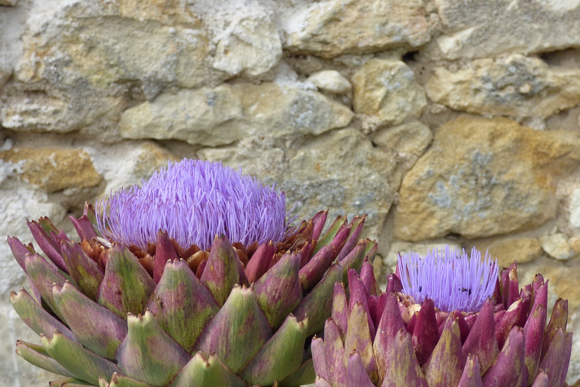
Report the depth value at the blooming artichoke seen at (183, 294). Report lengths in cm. 38.5
